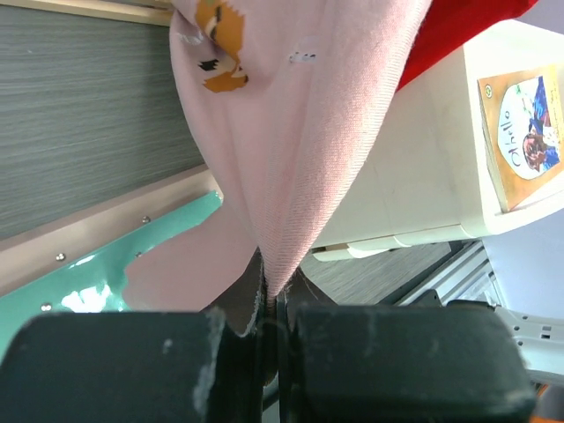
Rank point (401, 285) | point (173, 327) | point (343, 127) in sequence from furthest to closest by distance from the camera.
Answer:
point (401, 285)
point (343, 127)
point (173, 327)

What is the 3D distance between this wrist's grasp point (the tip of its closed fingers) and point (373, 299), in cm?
44.2

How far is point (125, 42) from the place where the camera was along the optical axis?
0.41 metres

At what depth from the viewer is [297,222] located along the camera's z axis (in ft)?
0.36

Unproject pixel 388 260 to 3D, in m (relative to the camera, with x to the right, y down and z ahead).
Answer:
(0.178, 0.079, 0.583)

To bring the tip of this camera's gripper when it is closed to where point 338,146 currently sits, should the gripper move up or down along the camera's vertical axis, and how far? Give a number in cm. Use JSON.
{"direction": "up", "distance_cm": 3.9}

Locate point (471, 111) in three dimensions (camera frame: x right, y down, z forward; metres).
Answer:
(0.157, -0.085, 0.285)

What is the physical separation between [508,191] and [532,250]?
1.495ft

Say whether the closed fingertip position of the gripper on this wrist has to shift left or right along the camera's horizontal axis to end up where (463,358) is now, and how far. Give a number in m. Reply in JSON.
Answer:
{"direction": "right", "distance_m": 0.020}

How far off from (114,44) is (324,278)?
1.325 ft

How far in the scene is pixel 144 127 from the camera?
0.40 metres

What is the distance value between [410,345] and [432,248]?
68.2 cm

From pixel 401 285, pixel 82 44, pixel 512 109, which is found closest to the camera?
pixel 512 109

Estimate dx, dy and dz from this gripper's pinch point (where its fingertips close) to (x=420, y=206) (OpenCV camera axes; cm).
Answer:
(13.9, -2.5, 19.0)

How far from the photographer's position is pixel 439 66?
0.977ft

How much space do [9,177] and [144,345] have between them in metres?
0.39

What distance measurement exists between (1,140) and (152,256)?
0.610 ft

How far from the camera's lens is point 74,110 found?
367 millimetres

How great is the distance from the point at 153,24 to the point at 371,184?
337 mm

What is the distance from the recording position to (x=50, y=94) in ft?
1.17

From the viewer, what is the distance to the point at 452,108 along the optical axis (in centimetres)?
29.6

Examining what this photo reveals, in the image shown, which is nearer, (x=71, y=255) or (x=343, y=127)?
(x=343, y=127)

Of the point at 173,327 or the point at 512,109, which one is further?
the point at 512,109

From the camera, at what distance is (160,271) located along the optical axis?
0.30 metres

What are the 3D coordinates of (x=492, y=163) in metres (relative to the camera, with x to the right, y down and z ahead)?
(0.196, -0.047, 0.321)

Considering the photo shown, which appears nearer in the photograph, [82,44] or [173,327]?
[173,327]

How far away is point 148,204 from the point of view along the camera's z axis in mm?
376
